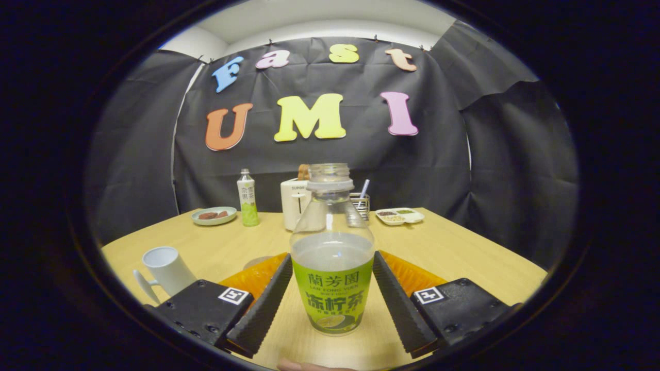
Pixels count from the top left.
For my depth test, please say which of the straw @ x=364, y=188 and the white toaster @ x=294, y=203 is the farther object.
straw
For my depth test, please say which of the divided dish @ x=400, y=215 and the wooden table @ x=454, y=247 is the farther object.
divided dish
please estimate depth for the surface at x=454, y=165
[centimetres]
70.2
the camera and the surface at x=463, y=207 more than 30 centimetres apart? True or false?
true
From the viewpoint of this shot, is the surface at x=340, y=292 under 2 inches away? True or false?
false
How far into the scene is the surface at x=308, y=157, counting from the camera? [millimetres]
737
